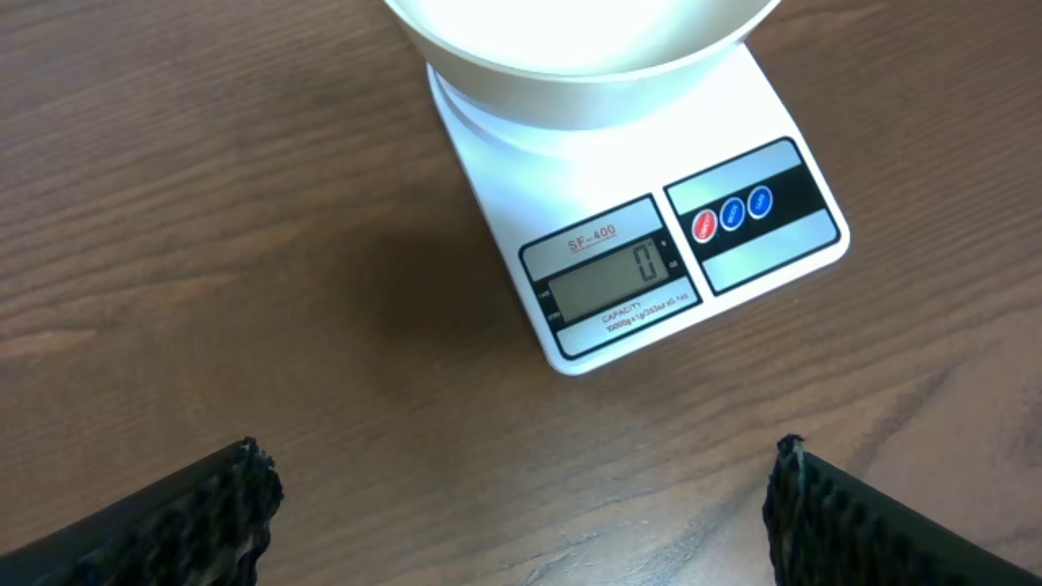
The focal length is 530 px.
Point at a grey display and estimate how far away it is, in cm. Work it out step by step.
Pixel: (630, 269)
Edge pixels: (557, 302), (660, 256)
Size in the image = √((660 − 557)² + (302 − 256)²) = 113 px
Actual size ≈ 5.1 cm
Depth = focal length × actual size / size in the image = 530 × 5.1 / 113 = 23.9 cm
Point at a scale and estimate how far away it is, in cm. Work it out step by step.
Pixel: (660, 214)
Edge pixels: (492, 227), (778, 101)
Size in the image = √((778 − 492)² + (227 − 101)²) = 313 px
Actual size ≈ 15.0 cm
Depth = focal length × actual size / size in the image = 530 × 15.0 / 313 = 25.4 cm
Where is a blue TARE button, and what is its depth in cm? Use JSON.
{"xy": [761, 197], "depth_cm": 24.3}
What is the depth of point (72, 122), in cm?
28.5
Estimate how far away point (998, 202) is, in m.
0.26
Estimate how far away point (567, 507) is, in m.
0.23
